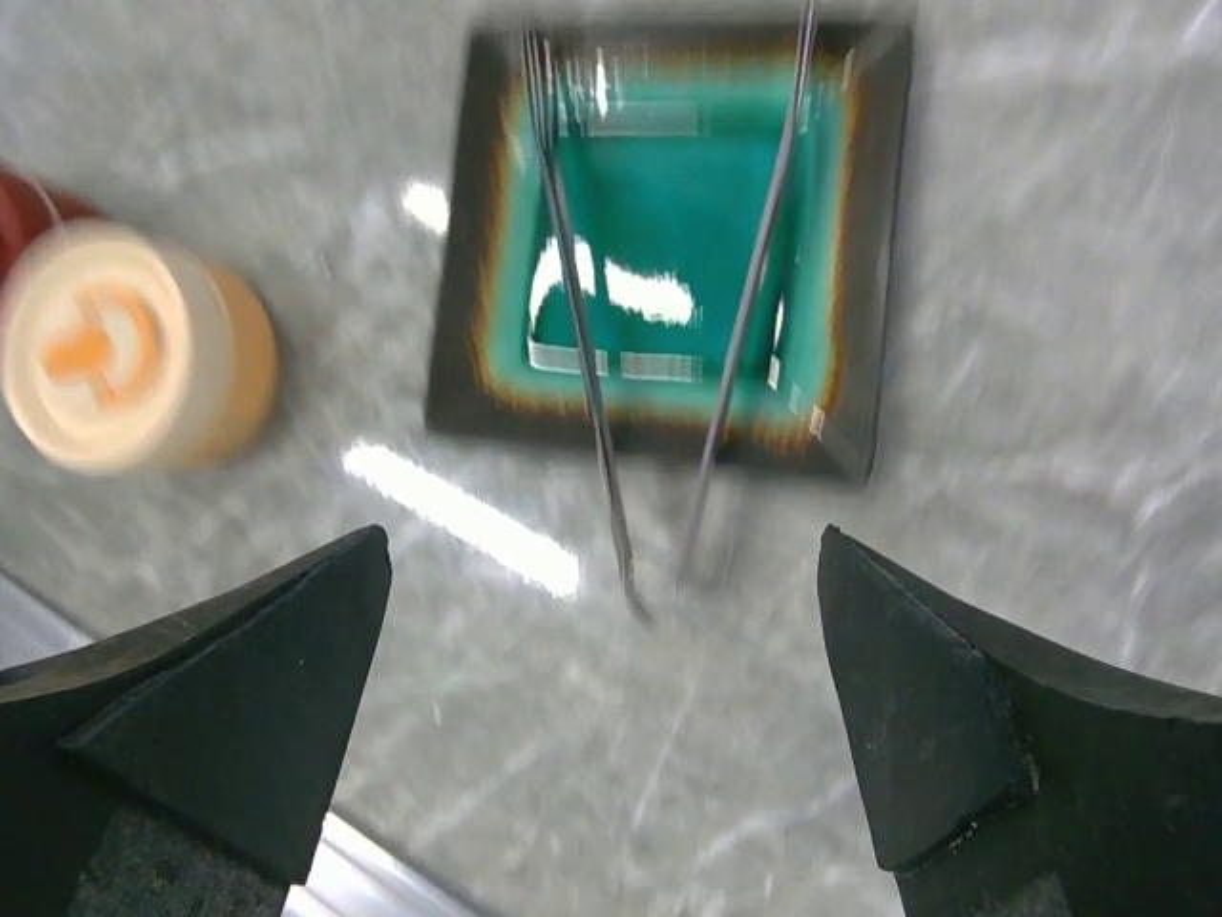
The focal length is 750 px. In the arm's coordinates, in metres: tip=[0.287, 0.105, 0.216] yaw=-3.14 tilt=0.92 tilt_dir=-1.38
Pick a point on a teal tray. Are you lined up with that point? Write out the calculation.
Teal tray: at (673, 109)
Going straight down, the gripper lands at: (726, 503)
Offset right in the picture: about -0.023 m
Offset up in the picture: about 0.184 m
Picture right, in the arm's axes = (cos(yaw), sin(yaw)) = (cos(-3.14), sin(-3.14)) = (-1.000, -0.002)
Picture up, in the arm's axes = (-sin(yaw), cos(yaw)) = (0.002, -1.000)
Move = offset right * picture right + offset up * picture up = -0.023 * (-1.000, -0.002) + 0.184 * (0.002, -1.000) = (0.023, -0.184) m
Target = tip + move = (0.287, 0.105) + (0.023, -0.184) = (0.310, -0.079) m
Length of the move = sqrt(0.023^2 + (-0.184)^2) = 0.185 m
Lined up (within 0.02 m)? 0.185 >= 0.02, so no
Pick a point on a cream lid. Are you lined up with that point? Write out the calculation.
Cream lid: at (117, 354)
Going straight down, the gripper lands at: (726, 503)
Offset right in the picture: about -0.281 m
Offset up in the picture: about 0.070 m
Picture right, in the arm's axes = (cos(yaw), sin(yaw)) = (cos(-3.14), sin(-3.14)) = (-1.000, -0.002)
Picture up, in the arm's axes = (-sin(yaw), cos(yaw)) = (0.002, -1.000)
Move = offset right * picture right + offset up * picture up = -0.281 * (-1.000, -0.002) + 0.070 * (0.002, -1.000) = (0.281, -0.069) m
Target = tip + move = (0.287, 0.105) + (0.281, -0.069) = (0.568, 0.036) m
Length of the move = sqrt(0.281^2 + (-0.069)^2) = 0.289 m
Lined up (within 0.02 m)? 0.289 >= 0.02, so no
